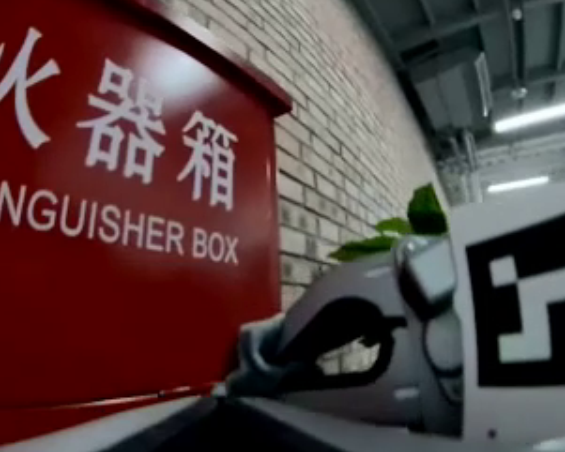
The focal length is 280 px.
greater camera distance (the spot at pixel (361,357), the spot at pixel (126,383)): the spot at pixel (361,357)
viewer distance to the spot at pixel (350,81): 125.1 cm
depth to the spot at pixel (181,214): 15.2 cm
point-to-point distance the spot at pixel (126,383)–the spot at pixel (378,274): 14.1 cm
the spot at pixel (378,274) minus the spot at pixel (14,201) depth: 7.5 cm
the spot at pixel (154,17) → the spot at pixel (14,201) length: 14.9 cm
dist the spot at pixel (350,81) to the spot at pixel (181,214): 132.4 cm
